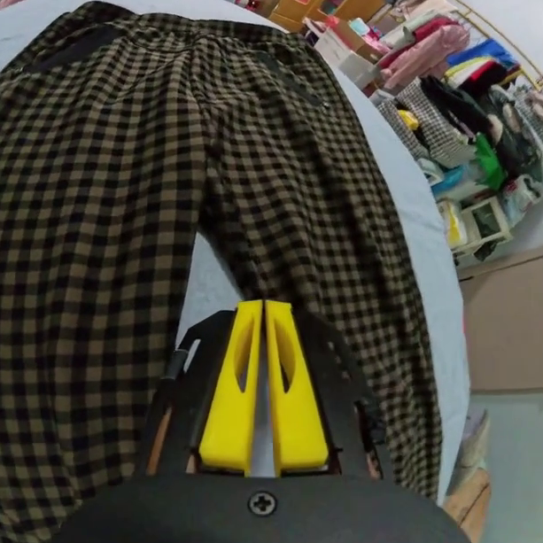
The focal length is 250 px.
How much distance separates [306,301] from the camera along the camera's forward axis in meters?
0.181

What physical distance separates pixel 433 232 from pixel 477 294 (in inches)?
70.75

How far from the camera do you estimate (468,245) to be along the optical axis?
4.393ft

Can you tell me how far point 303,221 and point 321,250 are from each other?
0.119ft

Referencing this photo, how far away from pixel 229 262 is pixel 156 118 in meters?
0.133

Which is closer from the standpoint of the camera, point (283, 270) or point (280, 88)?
point (283, 270)

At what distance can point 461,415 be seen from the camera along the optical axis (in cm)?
29.4

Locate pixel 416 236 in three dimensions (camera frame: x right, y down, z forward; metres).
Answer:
(0.210, -0.056, 0.330)

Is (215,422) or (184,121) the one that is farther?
(184,121)

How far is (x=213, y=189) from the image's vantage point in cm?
17.2

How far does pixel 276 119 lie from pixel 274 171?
0.265 ft

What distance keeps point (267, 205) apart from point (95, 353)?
159 millimetres

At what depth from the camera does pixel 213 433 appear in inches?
2.37

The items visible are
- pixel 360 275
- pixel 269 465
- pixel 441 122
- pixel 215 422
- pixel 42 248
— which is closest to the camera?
pixel 215 422

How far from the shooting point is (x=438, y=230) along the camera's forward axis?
382mm

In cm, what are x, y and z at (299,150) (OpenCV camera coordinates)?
(3.0, -12.7, 24.7)

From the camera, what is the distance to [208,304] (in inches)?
6.49

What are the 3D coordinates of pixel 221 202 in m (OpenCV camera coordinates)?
(-0.035, -0.050, 0.174)

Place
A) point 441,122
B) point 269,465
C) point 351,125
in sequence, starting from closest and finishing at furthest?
point 269,465
point 351,125
point 441,122

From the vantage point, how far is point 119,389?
0.112 meters

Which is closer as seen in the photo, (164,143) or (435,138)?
(164,143)

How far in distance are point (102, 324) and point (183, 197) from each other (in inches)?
3.60

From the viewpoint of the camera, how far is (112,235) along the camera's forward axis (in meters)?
0.141
